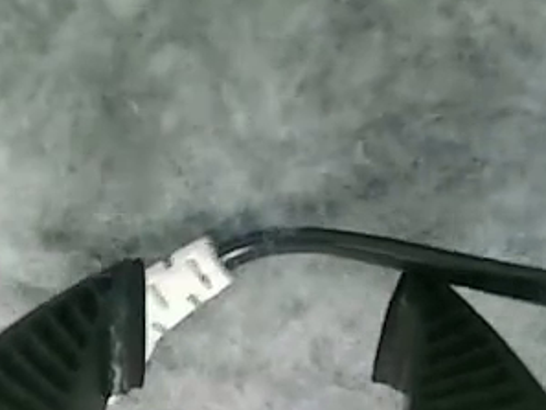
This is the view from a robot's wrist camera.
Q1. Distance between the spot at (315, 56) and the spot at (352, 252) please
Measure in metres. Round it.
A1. 0.03 metres

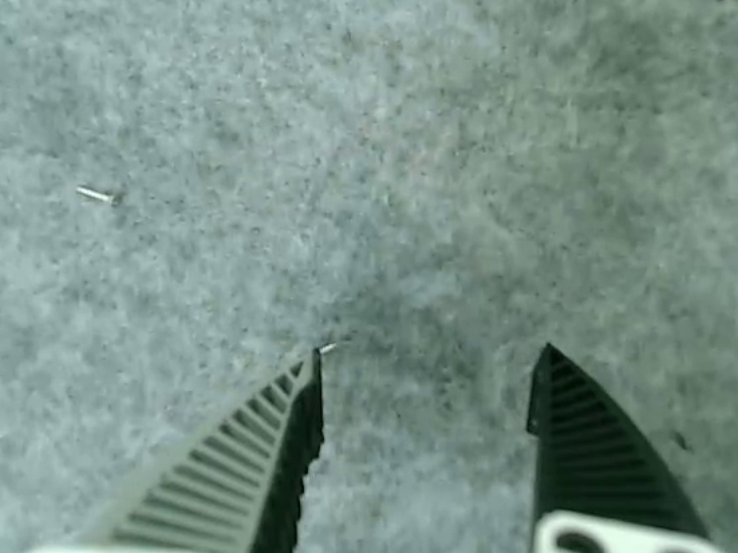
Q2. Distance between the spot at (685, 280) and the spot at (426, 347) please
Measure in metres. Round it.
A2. 0.06 metres

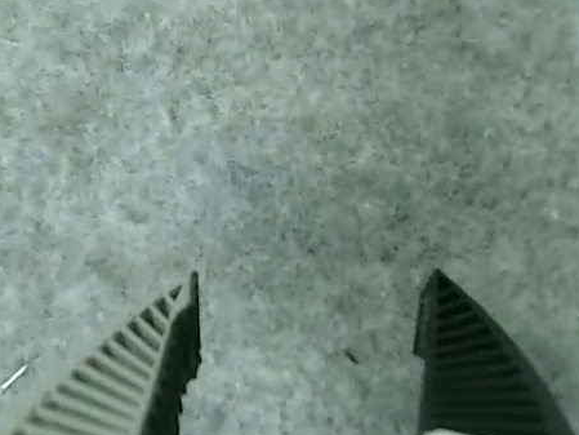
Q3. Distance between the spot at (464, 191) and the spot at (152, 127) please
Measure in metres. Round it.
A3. 0.09 metres

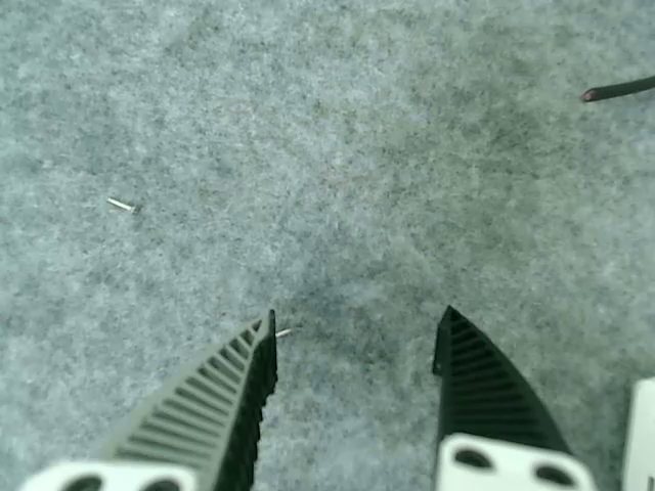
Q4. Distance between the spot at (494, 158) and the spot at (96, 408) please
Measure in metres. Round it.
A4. 0.13 metres

